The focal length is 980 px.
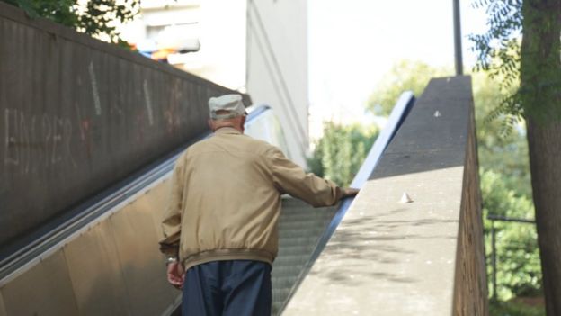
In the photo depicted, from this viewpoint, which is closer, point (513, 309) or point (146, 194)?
point (146, 194)

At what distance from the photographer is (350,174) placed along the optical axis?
21.8m

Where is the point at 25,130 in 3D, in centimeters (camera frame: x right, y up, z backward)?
(-180, 19, -692)

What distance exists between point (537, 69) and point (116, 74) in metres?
3.69

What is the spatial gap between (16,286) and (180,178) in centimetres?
136

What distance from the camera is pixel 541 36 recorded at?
26.6 feet

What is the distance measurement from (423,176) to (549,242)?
3992 mm

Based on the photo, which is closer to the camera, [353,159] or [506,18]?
[506,18]

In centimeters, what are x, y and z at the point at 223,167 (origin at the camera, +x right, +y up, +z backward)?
(-29, -5, -498)

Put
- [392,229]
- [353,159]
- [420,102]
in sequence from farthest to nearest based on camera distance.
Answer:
[353,159] > [420,102] > [392,229]

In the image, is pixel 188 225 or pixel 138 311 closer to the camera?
pixel 188 225

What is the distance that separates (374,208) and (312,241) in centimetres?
430

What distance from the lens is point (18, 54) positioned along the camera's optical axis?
6922 millimetres

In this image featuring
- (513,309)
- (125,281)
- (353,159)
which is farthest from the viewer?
(353,159)

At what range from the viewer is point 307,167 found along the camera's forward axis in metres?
23.0

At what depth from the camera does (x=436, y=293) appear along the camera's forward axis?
346 centimetres

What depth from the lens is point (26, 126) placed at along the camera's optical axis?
6938 mm

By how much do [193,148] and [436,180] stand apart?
131 cm

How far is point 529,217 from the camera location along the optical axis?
81.4 ft

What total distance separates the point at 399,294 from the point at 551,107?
496 cm

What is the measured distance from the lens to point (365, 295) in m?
3.47

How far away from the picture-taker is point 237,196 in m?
4.87

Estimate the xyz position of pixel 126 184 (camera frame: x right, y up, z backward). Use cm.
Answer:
(-138, -23, -873)
